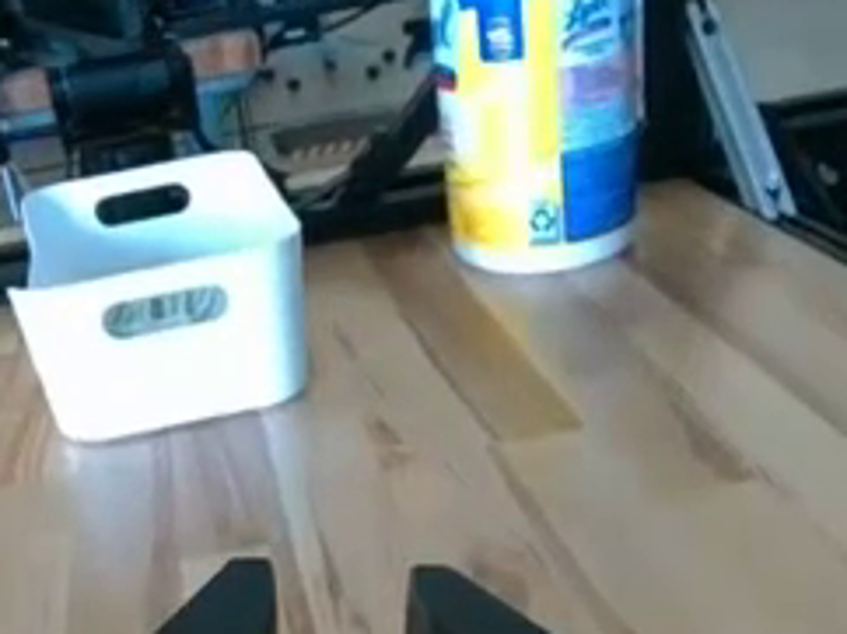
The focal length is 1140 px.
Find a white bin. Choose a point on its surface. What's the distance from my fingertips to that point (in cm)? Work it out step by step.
Where the fingertips would meet: pixel (361, 625), depth ≈ 11.0 cm
White bin: pixel (159, 306), depth ≈ 51.4 cm
Ahead = object depth - fingertip depth = 51.4 - 11.0 = 40.4 cm
Right of the fingertips ≈ -5.4 cm
Down from the fingertips ≈ -7.4 cm
Straight-line distance = √(ahead² + right² + down²) = √(40.4² + (-5.4)² + (-7.4)²) = 41.4 cm
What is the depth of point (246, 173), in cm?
65.8
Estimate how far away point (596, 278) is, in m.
0.630
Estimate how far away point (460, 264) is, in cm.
68.2
